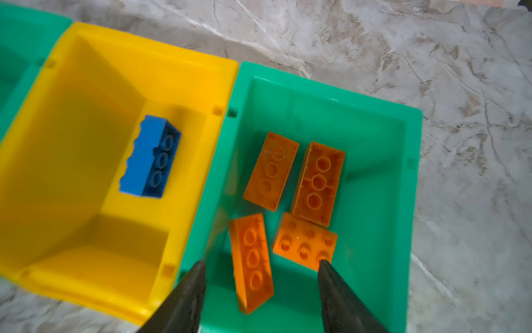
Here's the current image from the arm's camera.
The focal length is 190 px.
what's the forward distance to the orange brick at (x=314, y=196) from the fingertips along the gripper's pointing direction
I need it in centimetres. 7.0 centimetres.
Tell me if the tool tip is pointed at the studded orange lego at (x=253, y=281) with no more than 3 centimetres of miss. No.
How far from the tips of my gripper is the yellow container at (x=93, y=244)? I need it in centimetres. 16.8 centimetres.
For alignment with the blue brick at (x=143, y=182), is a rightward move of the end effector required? No.
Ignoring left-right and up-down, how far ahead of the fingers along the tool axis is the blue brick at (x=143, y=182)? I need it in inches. 2.6 inches.
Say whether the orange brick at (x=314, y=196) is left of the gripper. No.
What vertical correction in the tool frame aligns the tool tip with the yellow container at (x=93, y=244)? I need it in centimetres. 4.5 centimetres down.
